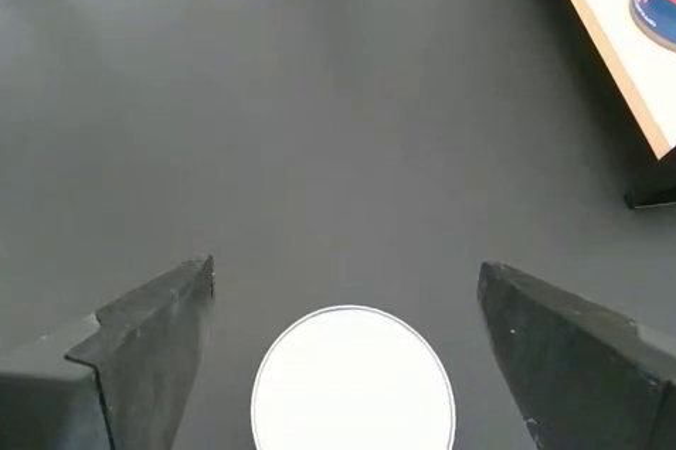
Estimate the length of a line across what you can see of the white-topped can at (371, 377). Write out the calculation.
True size ~ 8.1 cm
Edges: (257, 377), (447, 377)
Size in pixels = 447 - 257 = 190 px
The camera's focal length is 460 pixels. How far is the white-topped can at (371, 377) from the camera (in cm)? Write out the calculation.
Distance = focal length * true size / size in pixels = 460 * 8.1 / 190 = 19.6 cm
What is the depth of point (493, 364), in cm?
22.7
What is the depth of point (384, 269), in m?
0.255
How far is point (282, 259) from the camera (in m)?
0.262
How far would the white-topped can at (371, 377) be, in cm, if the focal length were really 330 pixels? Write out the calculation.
Distance = focal length * true size / size in pixels = 330 * 8.1 / 190 = 14.1 cm
